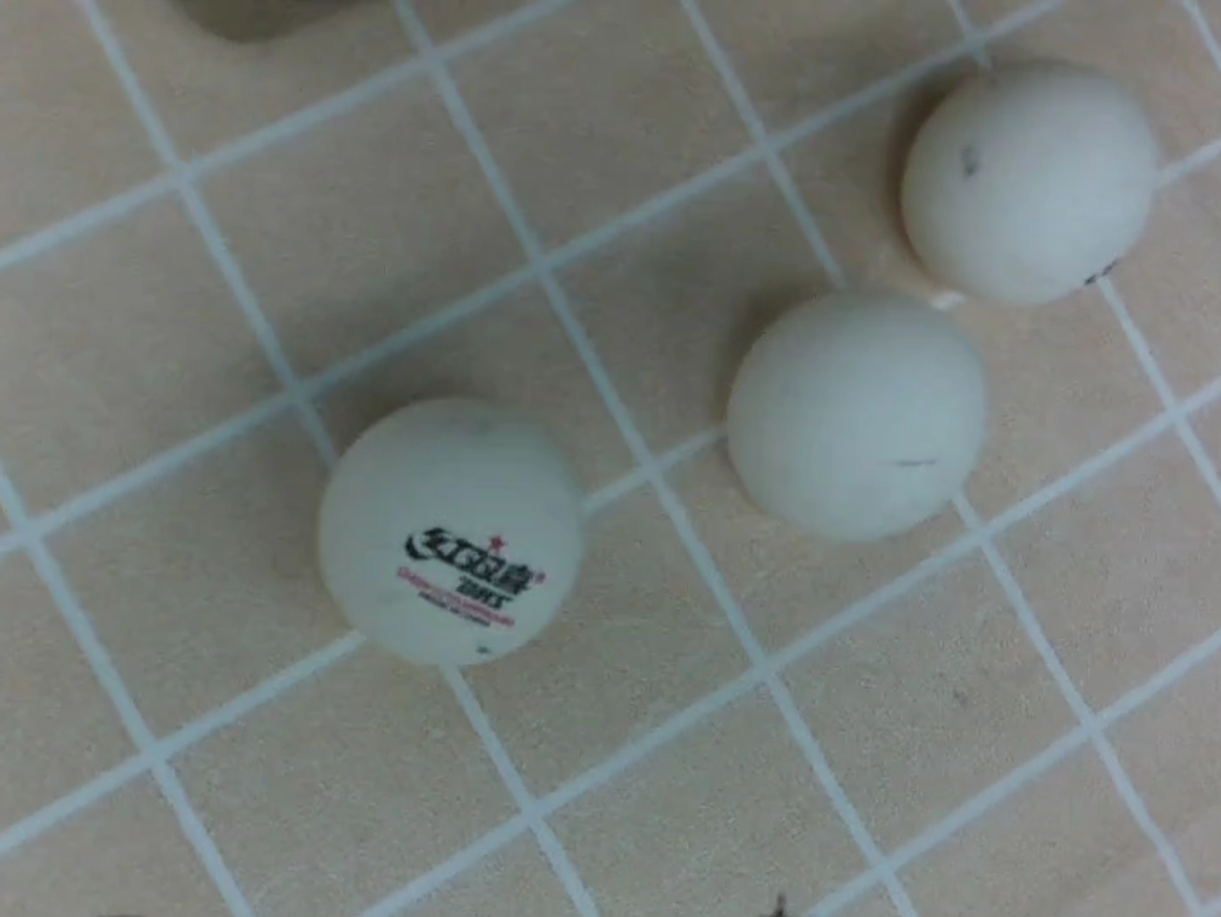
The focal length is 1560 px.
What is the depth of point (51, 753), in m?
0.228
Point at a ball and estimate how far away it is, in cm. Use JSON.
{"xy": [455, 490], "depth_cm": 21.1}
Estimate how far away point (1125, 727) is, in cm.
27.1
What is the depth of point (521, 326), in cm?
25.6
